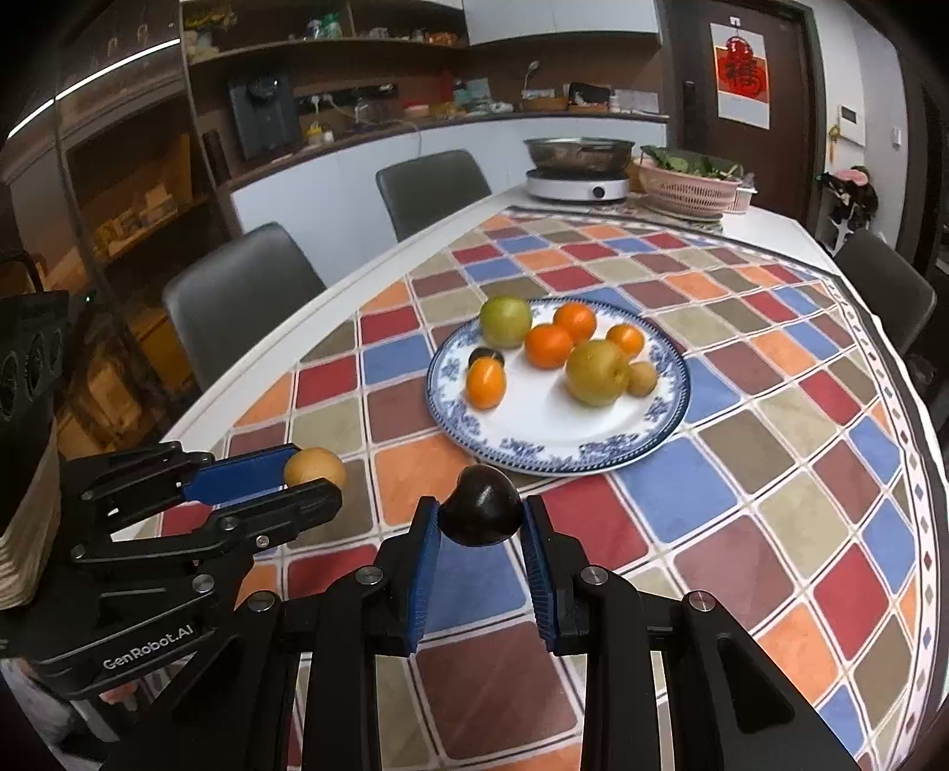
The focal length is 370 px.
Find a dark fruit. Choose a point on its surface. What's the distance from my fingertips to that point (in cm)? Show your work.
Where the fingertips would meet: at (482, 509), depth ~ 12.9 cm
Dark fruit: at (482, 512), depth ~ 10.6 cm
Forward = object depth - fingertip depth = 10.6 - 12.9 = -2.3 cm
Right of the fingertips ~ 0.0 cm
Down from the fingertips ~ -0.6 cm
Distance = sqrt(forward**2 + right**2 + down**2) = sqrt((-2.3)**2 + 0.0**2 + (-0.6)**2) = 2.4 cm
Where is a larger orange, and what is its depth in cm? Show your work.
Pixel: (548, 344)
Edges: (536, 366), (558, 325)
Size in the image = sqrt((558 - 536)**2 + (366 - 325)**2) = 47 px
Real size ~ 3.9 cm
Depth = focal length * real size / size in the image = 370 * 3.9 / 47 = 30.7 cm
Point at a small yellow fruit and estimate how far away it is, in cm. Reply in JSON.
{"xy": [311, 464], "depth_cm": 13.1}
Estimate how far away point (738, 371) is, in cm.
27.6
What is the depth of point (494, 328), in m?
0.312
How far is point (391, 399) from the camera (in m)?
0.311
